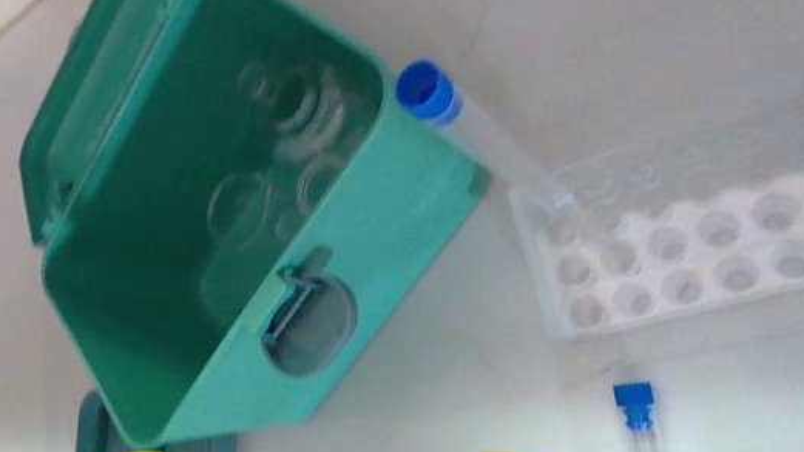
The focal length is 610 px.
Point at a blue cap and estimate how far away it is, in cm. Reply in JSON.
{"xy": [635, 397], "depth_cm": 26.9}
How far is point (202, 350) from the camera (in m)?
0.404
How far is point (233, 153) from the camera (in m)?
0.389
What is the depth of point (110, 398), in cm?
31.2
